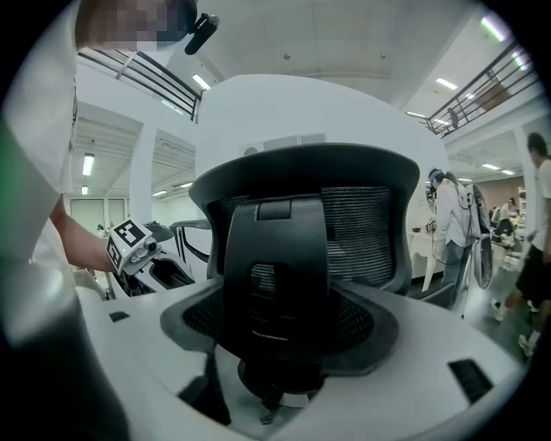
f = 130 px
Along the camera's viewing axis, the surface at (173, 281) is 0.22 meters out.
From the camera's viewpoint, the farther of the surface at (191, 239) and the surface at (189, 276) is the surface at (191, 239).
The surface at (189, 276) and the surface at (160, 207) are 7.65 meters apart.
Comparing the surface at (201, 239) with the surface at (160, 207), the nearer to the camera is the surface at (201, 239).
The surface at (203, 260) sits 1.27 meters from the camera.
The depth at the surface at (324, 105) is 1.22 meters.
